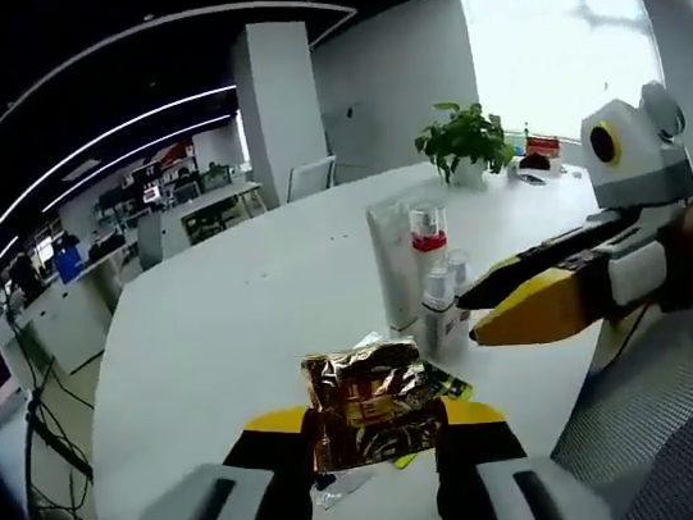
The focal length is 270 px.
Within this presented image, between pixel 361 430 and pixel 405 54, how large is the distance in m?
3.21

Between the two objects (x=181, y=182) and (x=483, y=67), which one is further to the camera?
(x=181, y=182)

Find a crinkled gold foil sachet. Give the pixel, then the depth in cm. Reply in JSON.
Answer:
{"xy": [366, 401], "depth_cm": 11.2}

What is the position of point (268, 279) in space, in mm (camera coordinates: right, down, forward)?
(-172, 42, 578)

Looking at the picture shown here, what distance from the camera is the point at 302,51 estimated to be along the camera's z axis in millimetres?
2418

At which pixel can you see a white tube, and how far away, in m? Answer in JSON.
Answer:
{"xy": [393, 260], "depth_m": 0.275}

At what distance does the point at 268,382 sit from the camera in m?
0.32

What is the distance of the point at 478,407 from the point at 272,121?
3020 mm

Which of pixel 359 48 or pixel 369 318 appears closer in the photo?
pixel 369 318

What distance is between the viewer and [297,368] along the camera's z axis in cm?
33.6

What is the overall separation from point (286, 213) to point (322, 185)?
570 millimetres

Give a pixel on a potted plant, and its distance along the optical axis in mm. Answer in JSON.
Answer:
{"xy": [461, 133], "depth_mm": 848}

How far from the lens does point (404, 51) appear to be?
225.5 centimetres

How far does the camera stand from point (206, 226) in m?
3.50

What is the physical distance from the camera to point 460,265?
262 mm

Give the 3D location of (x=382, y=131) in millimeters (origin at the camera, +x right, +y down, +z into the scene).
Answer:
(398, -1552, 2976)

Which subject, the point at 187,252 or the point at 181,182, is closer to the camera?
the point at 187,252

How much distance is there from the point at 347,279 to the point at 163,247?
1.74 metres

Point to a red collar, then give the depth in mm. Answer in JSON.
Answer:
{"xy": [428, 240], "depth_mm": 296}

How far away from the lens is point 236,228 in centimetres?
103.0

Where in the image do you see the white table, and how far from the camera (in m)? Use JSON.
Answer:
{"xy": [238, 318], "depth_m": 0.469}

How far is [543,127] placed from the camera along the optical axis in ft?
5.39
